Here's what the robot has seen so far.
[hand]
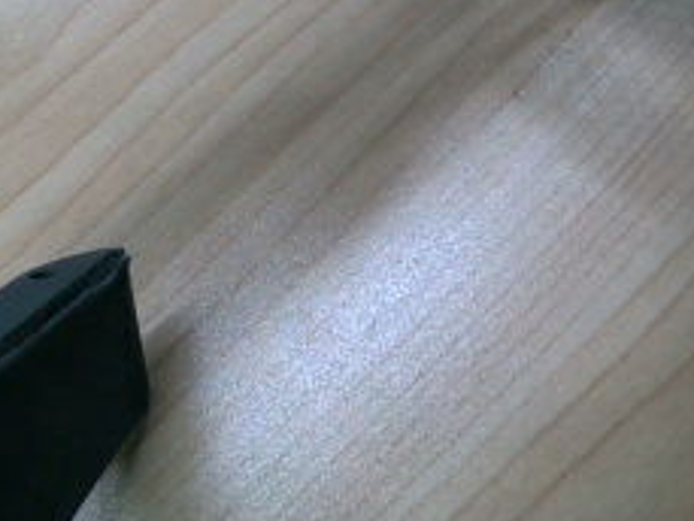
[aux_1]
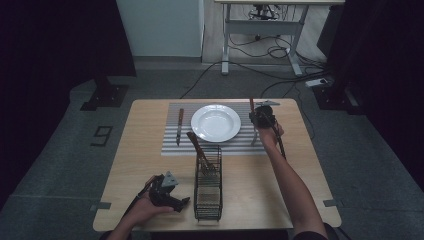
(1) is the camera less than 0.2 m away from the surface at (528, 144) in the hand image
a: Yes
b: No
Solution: a
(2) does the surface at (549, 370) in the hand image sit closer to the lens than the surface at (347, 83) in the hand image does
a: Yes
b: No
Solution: a
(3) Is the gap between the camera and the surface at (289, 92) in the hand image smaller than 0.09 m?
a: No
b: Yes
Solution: a
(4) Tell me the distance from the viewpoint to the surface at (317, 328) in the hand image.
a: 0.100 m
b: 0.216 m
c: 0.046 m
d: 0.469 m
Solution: a
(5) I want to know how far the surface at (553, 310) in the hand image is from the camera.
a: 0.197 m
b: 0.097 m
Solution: b
